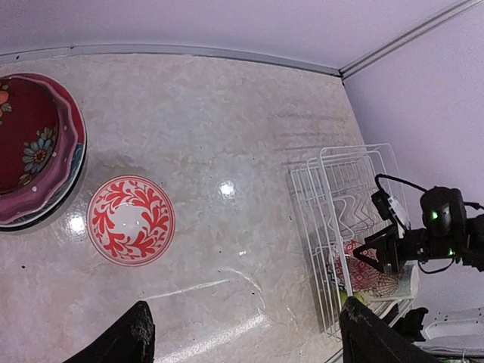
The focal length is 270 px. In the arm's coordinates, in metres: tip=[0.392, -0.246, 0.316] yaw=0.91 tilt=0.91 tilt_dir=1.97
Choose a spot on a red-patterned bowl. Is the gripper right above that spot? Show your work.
Red-patterned bowl: at (29, 120)
Spot straight below the gripper: (131, 274)
Offset right in the picture ≈ -0.171 m
Offset up in the picture ≈ 0.177 m
Picture right, in the arm's axes = (cos(yaw), sin(yaw)) = (cos(0.91), sin(0.91)) = (0.614, 0.790)
Picture up, in the arm's axes = (-sin(yaw), cos(yaw)) = (-0.790, 0.614)
Move = offset right × picture right + offset up × picture up = -0.171 × (0.614, 0.790) + 0.177 × (-0.790, 0.614) = (-0.245, -0.026) m
Goal = tip + move = (0.392, -0.246) + (-0.245, -0.026) = (0.147, -0.272) m
Distance to move = √((-0.245)² + (-0.026)²) = 0.246 m
Lined up (within 0.02 m)? 0.246 ≥ 0.02, so no
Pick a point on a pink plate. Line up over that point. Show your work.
Pink plate: at (130, 211)
Spot straight below the gripper: (131, 274)
Offset right in the picture ≈ -0.009 m
Offset up in the picture ≈ 0.088 m
Picture right, in the arm's axes = (cos(yaw), sin(yaw)) = (cos(0.91), sin(0.91)) = (0.614, 0.790)
Picture up, in the arm's axes = (-sin(yaw), cos(yaw)) = (-0.790, 0.614)
Move = offset right × picture right + offset up × picture up = -0.009 × (0.614, 0.790) + 0.088 × (-0.790, 0.614) = (-0.075, 0.047) m
Goal = tip + move = (0.392, -0.246) + (-0.075, 0.047) = (0.317, -0.199) m
Distance to move = √((-0.075)² + 0.047²) = 0.089 m
Lined up before the move (within 0.02 m)? 0.089 ≥ 0.02, so no
